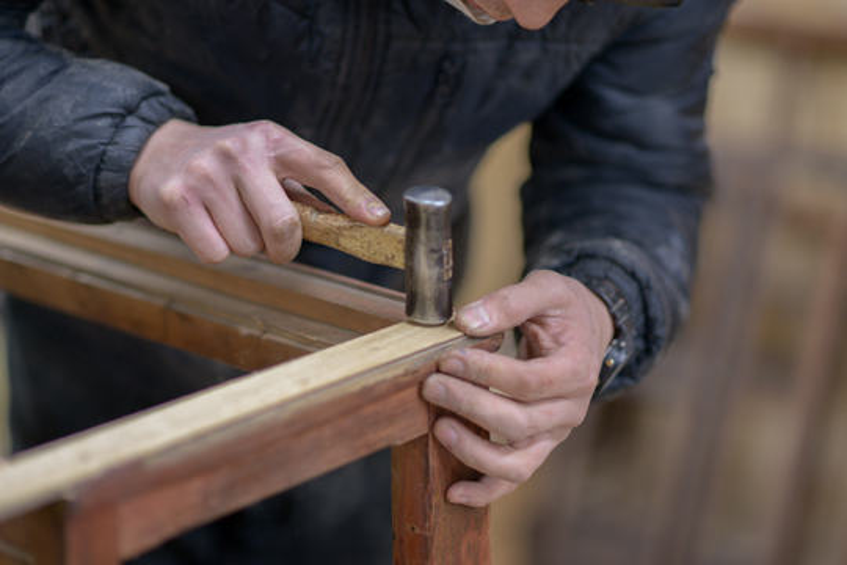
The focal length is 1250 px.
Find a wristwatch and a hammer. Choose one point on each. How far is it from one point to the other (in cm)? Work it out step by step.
Wristwatch: at (621, 331), depth ~ 83.6 cm
Hammer: at (400, 248), depth ~ 69.7 cm
Gap across the image ~ 15.5 cm
Depth gap = 83.6 - 69.7 = 13.9 cm
Distance = sqrt(gap across the image**2 + depth gap**2) = sqrt(15.5**2 + 13.9**2) = 20.8 cm
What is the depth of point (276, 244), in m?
0.716
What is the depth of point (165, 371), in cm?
97.1
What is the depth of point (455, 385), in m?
0.666
